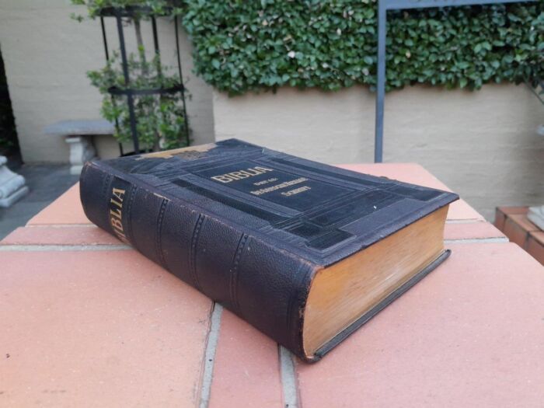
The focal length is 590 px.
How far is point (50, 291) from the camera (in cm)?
53.8
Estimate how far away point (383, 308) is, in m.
0.509
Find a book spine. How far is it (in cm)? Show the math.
Location: (204, 253)
Edges: (80, 179), (301, 312)
Size in pixels = √((301 - 80)² + (312 - 179)²) = 258 px
Actual size ≈ 22.0 cm
Depth = focal length · actual size / size in pixels = 590 · 22.0 / 258 = 50.3 cm
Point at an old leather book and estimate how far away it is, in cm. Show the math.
Location: (273, 232)
Edges: (81, 192), (438, 263)
Size in pixels = √((438 - 81)² + (263 - 192)²) = 364 px
Actual size ≈ 31.9 cm
Depth = focal length · actual size / size in pixels = 590 · 31.9 / 364 = 51.7 cm
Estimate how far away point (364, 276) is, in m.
0.497
